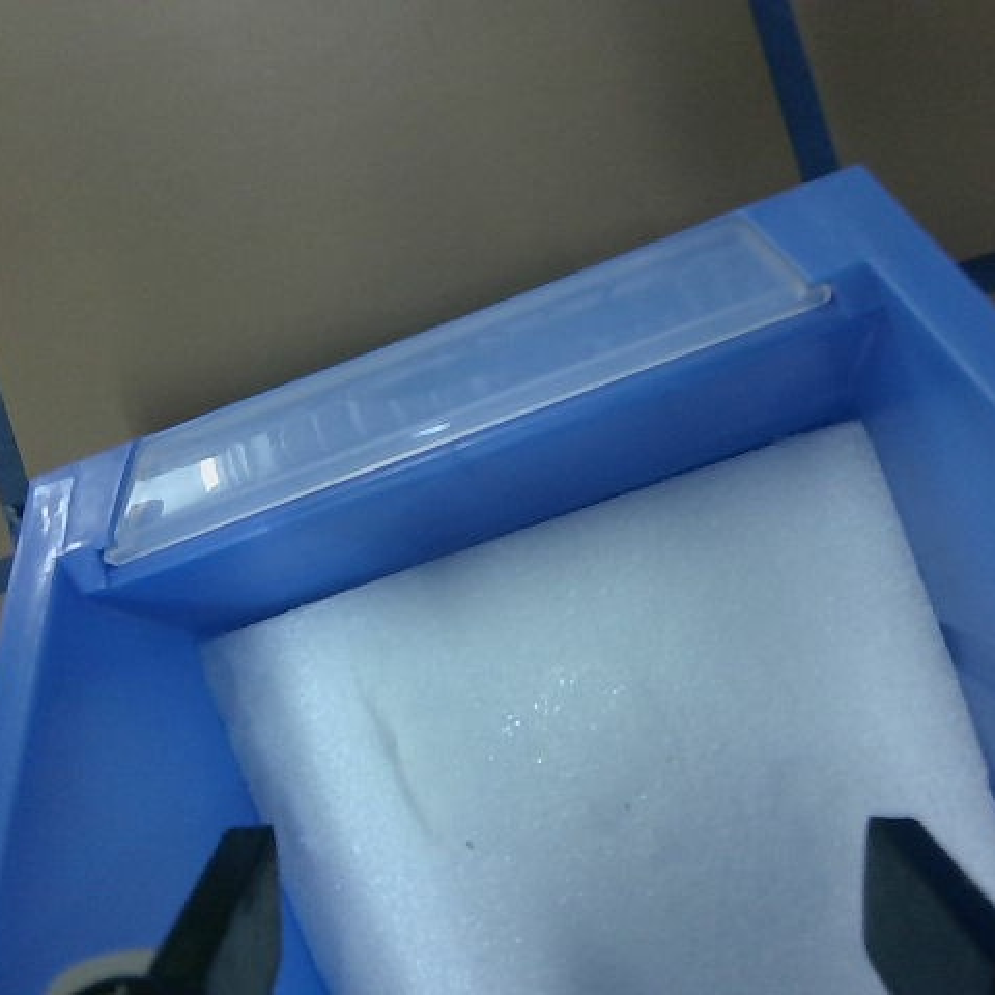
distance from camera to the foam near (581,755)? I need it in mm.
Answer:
236 mm
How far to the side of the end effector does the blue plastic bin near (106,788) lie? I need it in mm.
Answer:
left by 91 mm
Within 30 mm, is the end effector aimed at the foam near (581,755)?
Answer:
yes
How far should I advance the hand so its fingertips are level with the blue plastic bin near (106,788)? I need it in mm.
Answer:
36 mm
